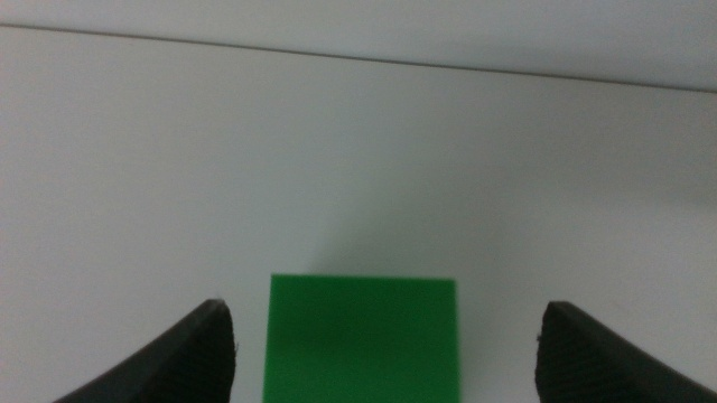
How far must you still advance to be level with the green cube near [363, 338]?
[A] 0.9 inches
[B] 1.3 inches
[B]
